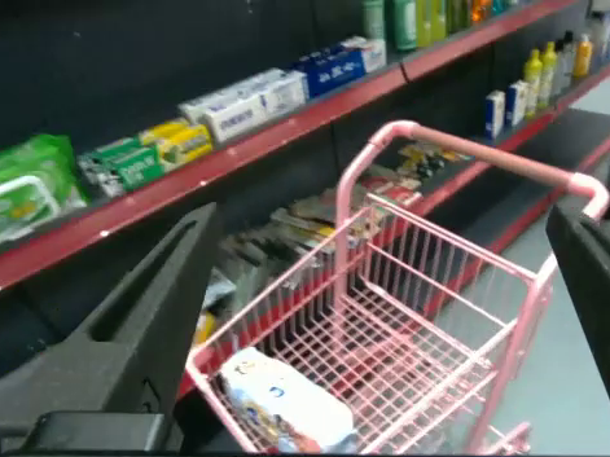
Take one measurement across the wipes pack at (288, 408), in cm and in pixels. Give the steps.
Real size ≈ 10.9 cm
Edges: (267, 439), (309, 379)
Apparent size = √((309 - 267)² + (439 - 379)²) = 73 px
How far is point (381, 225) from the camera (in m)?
1.132
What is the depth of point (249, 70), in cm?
103.9
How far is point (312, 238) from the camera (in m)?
1.096
